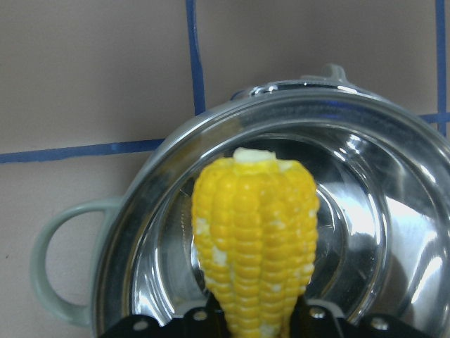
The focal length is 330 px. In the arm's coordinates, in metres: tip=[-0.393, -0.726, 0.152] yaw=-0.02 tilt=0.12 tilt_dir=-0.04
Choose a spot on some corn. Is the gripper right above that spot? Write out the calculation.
Corn: at (255, 201)
Where the gripper would land: (252, 287)
Error right in the picture ≈ -0.006 m
Error up in the picture ≈ 0.051 m
Picture right, in the arm's axes = (cos(yaw), sin(yaw)) = (cos(-0.02), sin(-0.02)) = (1.000, -0.020)
Picture up, in the arm's axes = (-sin(yaw), cos(yaw)) = (0.020, 1.000)
Move = error right · picture right + error up · picture up = -0.006 · (1.000, -0.020) + 0.051 · (0.020, 1.000) = (-0.005, 0.051) m
Target = tip + move = (-0.393, -0.726) + (-0.005, 0.051) = (-0.398, -0.675) m
Distance to move = √((-0.005)² + 0.051²) = 0.051 m
Lined up (within 0.02 m)? 0.051 ≥ 0.02, so no
